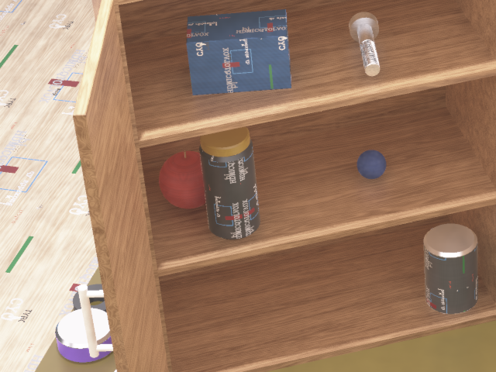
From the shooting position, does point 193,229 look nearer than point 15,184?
Yes

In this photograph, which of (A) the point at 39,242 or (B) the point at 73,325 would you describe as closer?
(B) the point at 73,325

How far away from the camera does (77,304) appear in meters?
2.568

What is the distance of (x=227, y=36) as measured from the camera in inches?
87.11

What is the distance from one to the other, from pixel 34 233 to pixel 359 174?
6.163ft

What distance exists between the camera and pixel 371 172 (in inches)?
94.53

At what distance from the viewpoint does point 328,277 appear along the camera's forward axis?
2.585 m

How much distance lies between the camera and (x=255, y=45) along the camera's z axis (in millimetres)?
2212

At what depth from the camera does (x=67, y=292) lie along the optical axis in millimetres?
4004

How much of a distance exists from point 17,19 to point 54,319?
1.329 meters

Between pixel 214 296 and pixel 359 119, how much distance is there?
329 millimetres

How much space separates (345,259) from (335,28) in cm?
40.8

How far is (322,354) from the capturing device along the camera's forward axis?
8.048 ft

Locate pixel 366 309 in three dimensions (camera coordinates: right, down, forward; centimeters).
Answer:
(16.7, 17.5, 251.9)

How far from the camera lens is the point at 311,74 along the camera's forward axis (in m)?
2.273

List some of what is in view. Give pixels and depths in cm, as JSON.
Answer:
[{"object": "can", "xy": [77, 338], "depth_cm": 248.4}, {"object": "jar", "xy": [229, 183], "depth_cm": 228.1}]

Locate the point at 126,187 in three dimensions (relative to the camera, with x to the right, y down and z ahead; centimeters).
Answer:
(-14.4, 0.2, 211.4)
